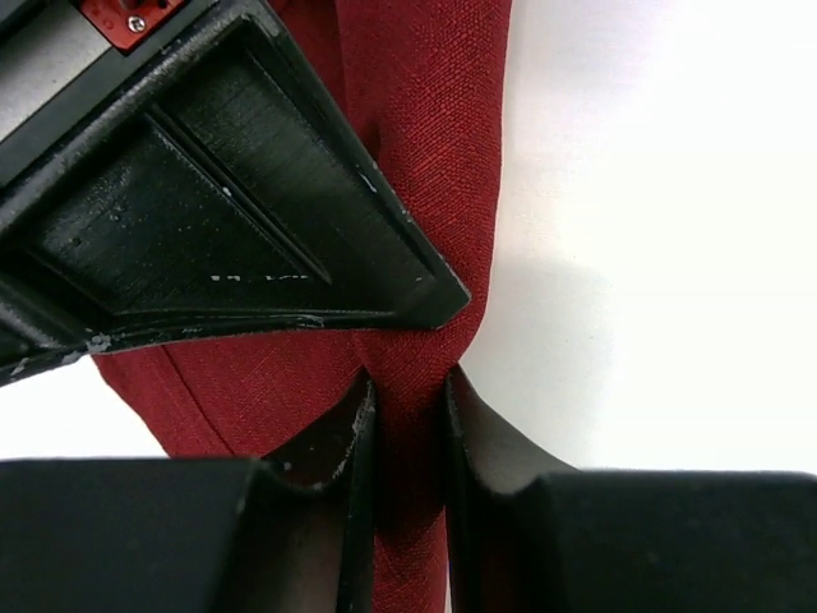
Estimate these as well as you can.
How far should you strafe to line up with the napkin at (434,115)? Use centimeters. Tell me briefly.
Around 0.6 centimeters right.
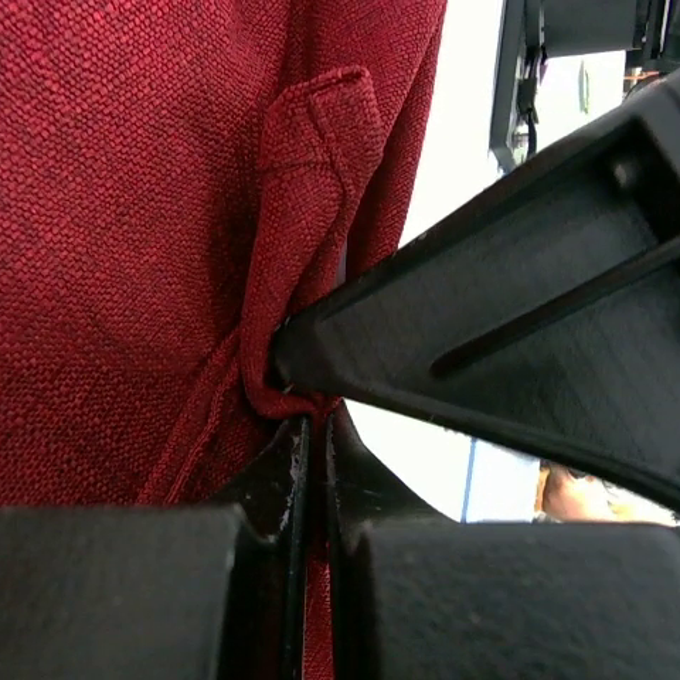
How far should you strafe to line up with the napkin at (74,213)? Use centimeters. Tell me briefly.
Around 3.5 centimeters left.
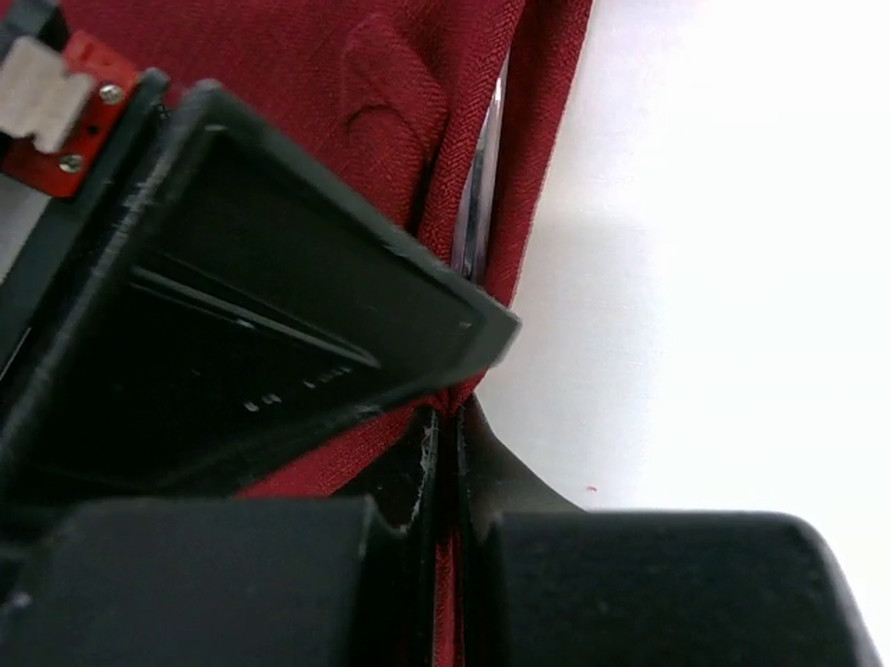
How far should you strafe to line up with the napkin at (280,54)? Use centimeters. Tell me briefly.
Around 4.5 centimeters left.
